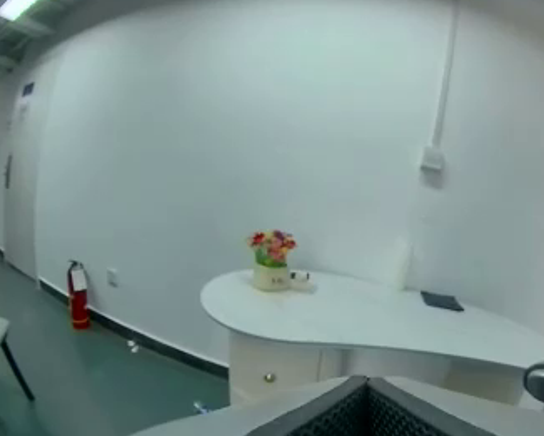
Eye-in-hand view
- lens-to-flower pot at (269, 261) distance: 31.8 inches
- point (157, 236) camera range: 57.0 inches
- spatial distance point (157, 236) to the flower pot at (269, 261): 35.2 inches
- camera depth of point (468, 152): 33.6 inches
